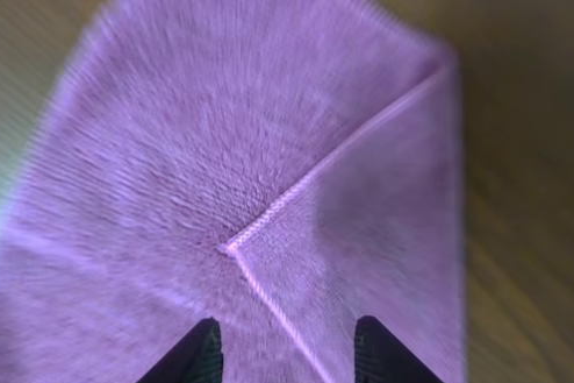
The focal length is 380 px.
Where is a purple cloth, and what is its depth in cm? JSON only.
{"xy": [236, 192], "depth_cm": 17.1}
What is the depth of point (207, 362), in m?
0.080
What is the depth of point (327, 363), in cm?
18.8
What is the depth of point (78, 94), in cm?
15.7
